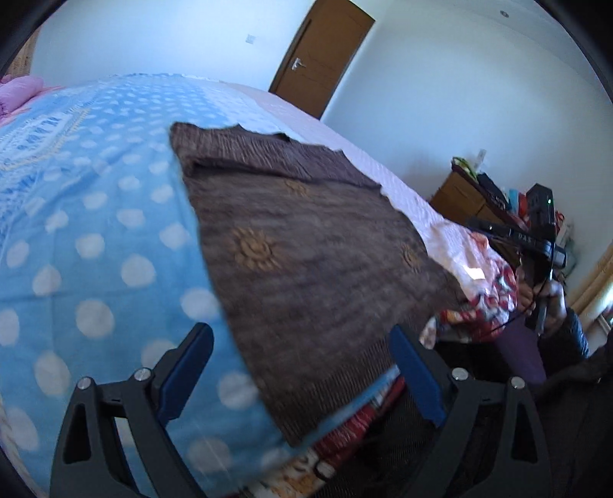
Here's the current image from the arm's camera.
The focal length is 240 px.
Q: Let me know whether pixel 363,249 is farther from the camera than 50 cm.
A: Nope
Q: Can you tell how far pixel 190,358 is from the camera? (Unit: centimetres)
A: Approximately 8.2 cm.
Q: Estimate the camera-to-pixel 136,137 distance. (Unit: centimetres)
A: Around 29.1 cm.
